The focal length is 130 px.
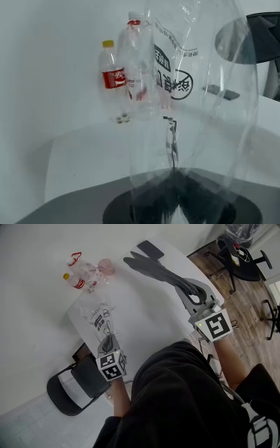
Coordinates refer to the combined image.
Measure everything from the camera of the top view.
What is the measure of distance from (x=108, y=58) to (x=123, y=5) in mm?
155

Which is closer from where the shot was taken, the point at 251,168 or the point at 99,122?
the point at 251,168

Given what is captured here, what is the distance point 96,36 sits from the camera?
32.2 cm

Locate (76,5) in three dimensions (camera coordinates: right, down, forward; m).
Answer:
(-0.174, -0.256, 0.268)

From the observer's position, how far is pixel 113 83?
1.164 feet

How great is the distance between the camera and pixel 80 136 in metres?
0.399

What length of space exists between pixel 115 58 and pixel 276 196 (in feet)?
1.494

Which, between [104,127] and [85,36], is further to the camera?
[104,127]

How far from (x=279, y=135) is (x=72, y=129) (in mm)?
613

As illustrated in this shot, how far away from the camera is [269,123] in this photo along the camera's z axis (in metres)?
0.268

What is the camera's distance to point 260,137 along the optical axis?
0.240m

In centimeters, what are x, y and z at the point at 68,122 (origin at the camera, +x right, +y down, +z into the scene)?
(-21.8, 3.3, 39.3)

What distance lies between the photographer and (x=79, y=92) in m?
0.370

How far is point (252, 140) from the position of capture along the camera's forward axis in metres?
0.233

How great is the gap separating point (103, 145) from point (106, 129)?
0.213 feet

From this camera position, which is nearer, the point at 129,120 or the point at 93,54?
the point at 93,54

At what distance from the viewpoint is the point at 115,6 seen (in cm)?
30.0

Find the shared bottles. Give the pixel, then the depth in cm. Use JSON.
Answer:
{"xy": [118, 78], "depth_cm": 35.3}
